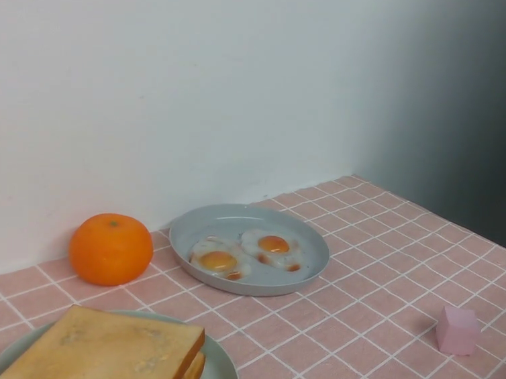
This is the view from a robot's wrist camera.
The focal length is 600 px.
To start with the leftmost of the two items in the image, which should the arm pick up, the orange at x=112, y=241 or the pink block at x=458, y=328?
the orange
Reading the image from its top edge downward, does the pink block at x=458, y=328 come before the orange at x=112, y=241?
no
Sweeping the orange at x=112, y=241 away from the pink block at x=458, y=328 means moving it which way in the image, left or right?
left
